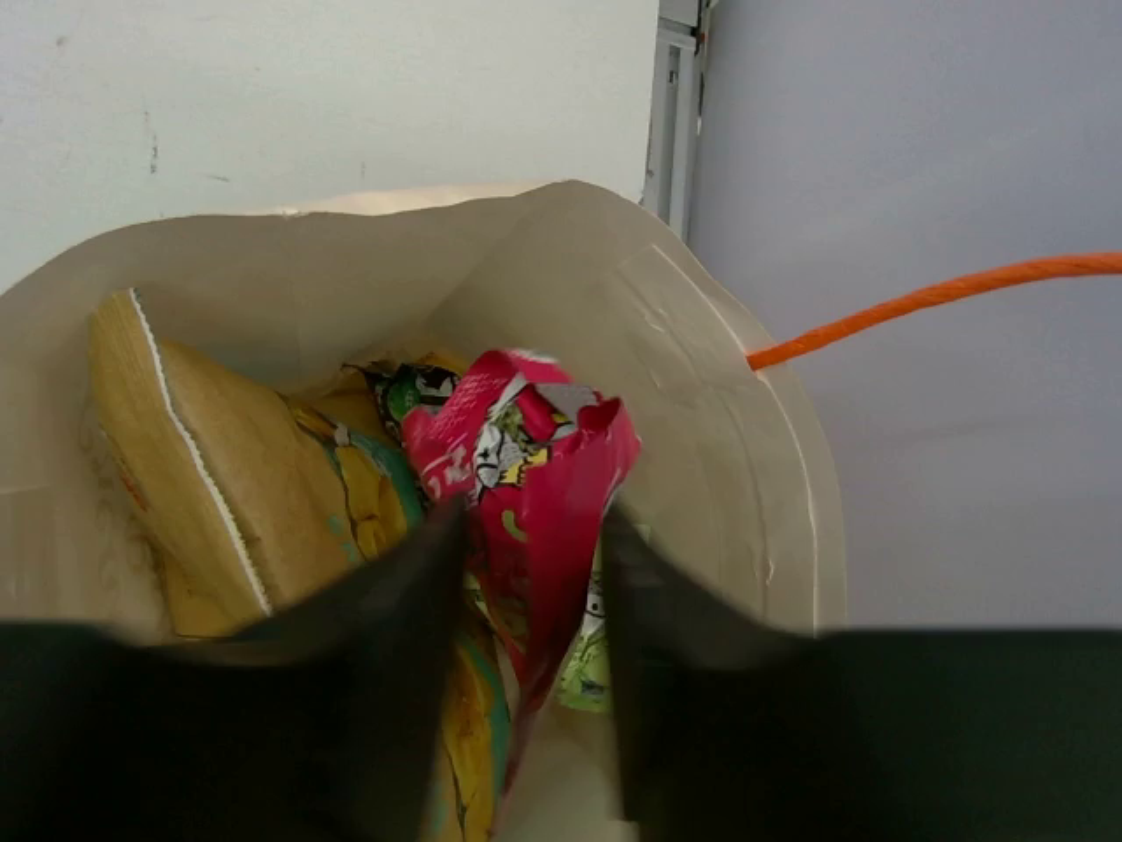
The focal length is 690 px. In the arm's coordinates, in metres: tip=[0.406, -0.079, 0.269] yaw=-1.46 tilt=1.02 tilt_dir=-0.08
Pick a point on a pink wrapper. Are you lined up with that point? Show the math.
Pink wrapper: at (526, 467)
Where the gripper would land, going straight down: (532, 507)
Gap right in the picture ≈ -0.007 m
Gap up in the picture ≈ 0.008 m
Picture right, in the arm's axes = (cos(yaw), sin(yaw)) = (cos(-1.46), sin(-1.46)) = (0.111, -0.994)
Picture up, in the arm's axes = (-sin(yaw), cos(yaw)) = (0.994, 0.111)
Move = gap right × picture right + gap up × picture up = -0.007 × (0.111, -0.994) + 0.008 × (0.994, 0.111) = (0.007, 0.008) m
Goal = tip + move = (0.406, -0.079) + (0.007, 0.008) = (0.413, -0.071) m
Distance to move = √(0.007² + 0.008²) = 0.011 m
Lined up (within 0.02 m)? 0.011 < 0.02, so yes
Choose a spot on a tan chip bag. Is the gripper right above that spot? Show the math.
Tan chip bag: at (193, 492)
Where the gripper would land, going straight down: (532, 507)
Gap right in the picture ≈ -0.068 m
Gap up in the picture ≈ 0.003 m
Picture right, in the arm's axes = (cos(yaw), sin(yaw)) = (cos(-1.46), sin(-1.46)) = (0.111, -0.994)
Picture up, in the arm's axes = (-sin(yaw), cos(yaw)) = (0.994, 0.111)
Move = gap right × picture right + gap up × picture up = -0.068 × (0.111, -0.994) + 0.003 × (0.994, 0.111) = (-0.005, 0.068) m
Goal = tip + move = (0.406, -0.079) + (-0.005, 0.068) = (0.401, -0.011) m
Distance to move = √((-0.005)² + 0.068²) = 0.068 m
Lined up (within 0.02 m)? 0.068 ≥ 0.02, so no
